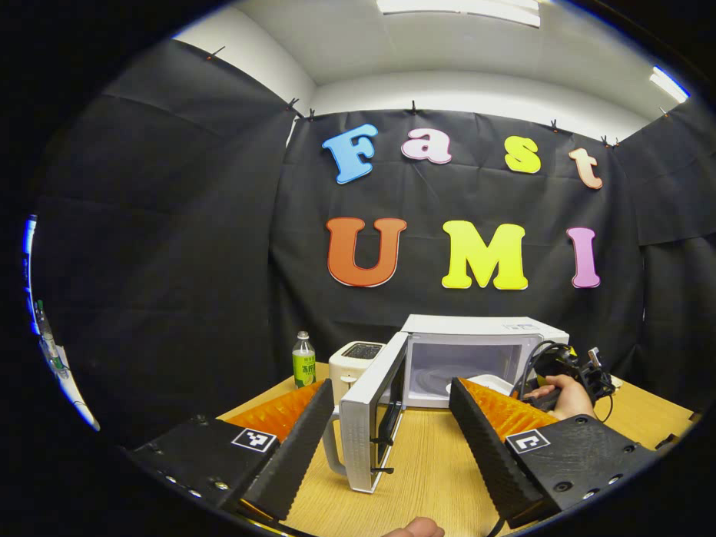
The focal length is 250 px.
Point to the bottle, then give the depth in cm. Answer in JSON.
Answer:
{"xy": [304, 362], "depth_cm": 57.2}

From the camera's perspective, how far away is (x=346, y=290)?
915 millimetres

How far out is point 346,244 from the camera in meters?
0.94

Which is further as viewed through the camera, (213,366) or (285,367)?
(285,367)

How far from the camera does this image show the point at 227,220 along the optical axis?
779mm

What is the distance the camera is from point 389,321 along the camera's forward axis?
0.87 meters

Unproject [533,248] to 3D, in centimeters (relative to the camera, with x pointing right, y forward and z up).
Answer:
(66.0, 75.8, 9.3)

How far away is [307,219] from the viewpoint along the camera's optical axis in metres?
0.97

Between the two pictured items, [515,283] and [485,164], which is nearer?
[515,283]

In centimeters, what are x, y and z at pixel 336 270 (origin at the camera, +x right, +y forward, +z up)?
(-8.1, 92.8, -0.6)

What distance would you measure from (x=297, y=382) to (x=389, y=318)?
431 millimetres

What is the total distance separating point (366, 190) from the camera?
3.183 ft

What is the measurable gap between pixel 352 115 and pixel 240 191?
0.73 meters

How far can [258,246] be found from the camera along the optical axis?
35.40 inches

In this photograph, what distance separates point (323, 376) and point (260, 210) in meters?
0.72

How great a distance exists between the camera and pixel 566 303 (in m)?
0.67

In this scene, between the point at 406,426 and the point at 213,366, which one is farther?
the point at 213,366

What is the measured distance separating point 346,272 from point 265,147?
71.1 cm
